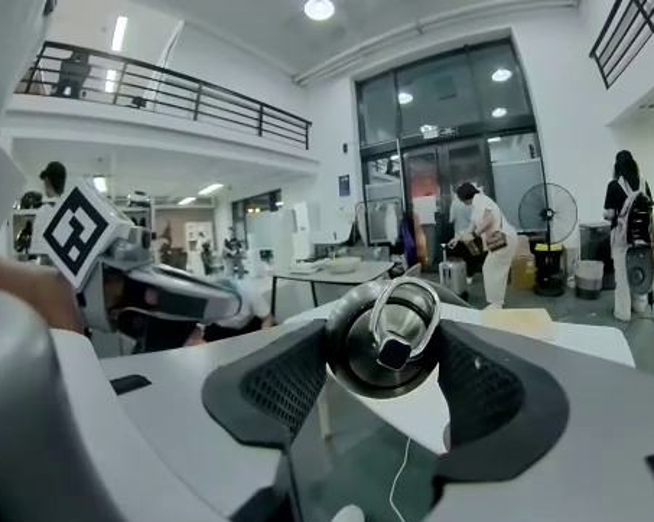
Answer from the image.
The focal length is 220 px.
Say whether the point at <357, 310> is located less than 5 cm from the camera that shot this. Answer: Nope.
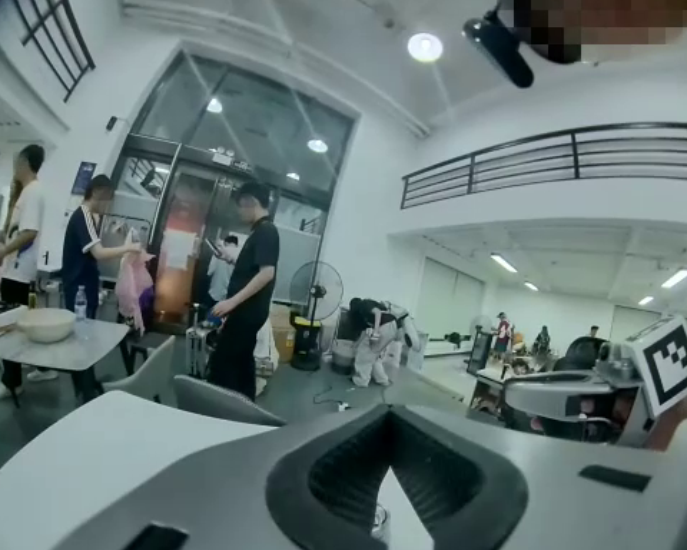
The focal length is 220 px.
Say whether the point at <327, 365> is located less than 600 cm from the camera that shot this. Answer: Yep.
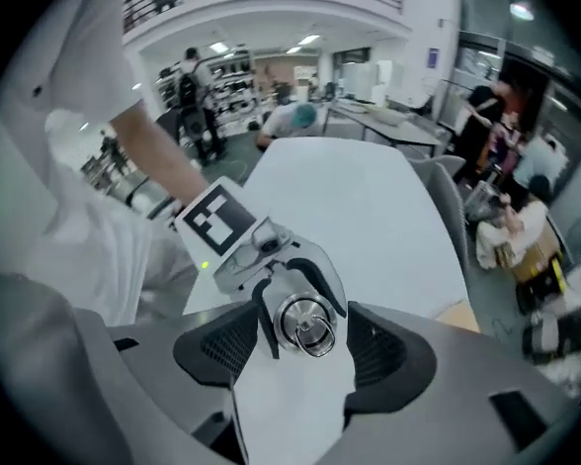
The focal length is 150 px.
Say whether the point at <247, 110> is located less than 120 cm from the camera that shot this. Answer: Nope.
